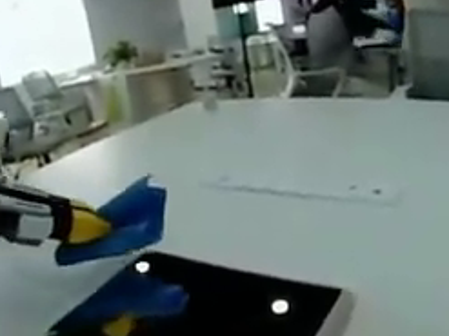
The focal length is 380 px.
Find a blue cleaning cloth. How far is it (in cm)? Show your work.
Location: (137, 211)
Edge pixels: (78, 262), (166, 196)
Size in the image = sqrt((166 - 78)^2 + (262 - 196)^2) = 110 px
Actual size: about 11.0 cm
Distance from the camera = focal length * actual size / size in the image = 380 * 11.0 / 110 = 38.0 cm
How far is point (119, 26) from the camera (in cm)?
556.4
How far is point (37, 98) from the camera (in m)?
3.806
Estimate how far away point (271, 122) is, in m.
0.856
